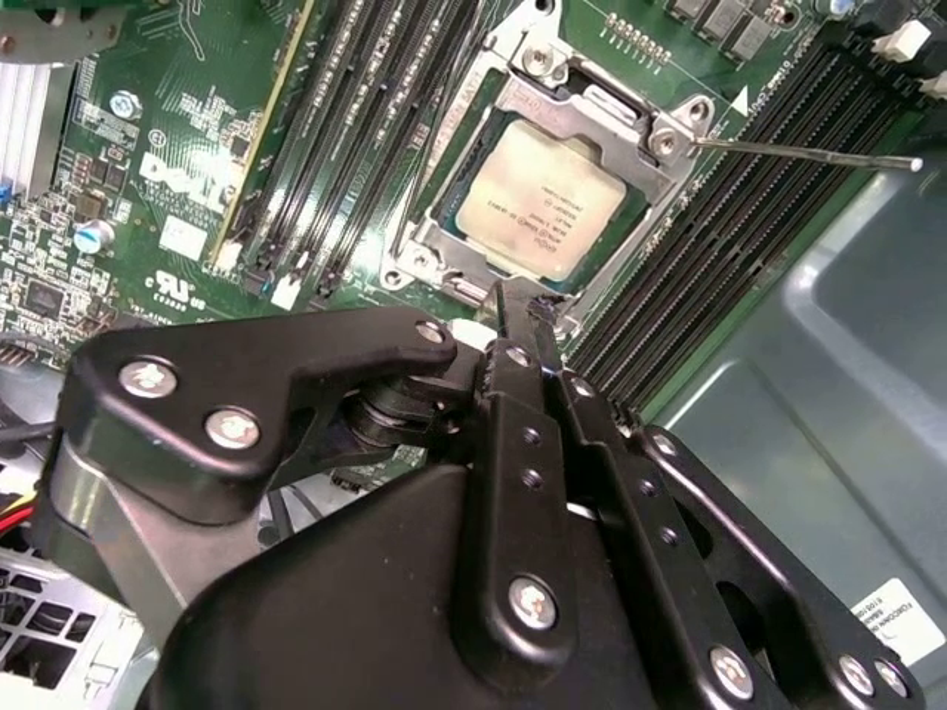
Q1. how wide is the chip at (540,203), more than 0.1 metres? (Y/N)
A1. N

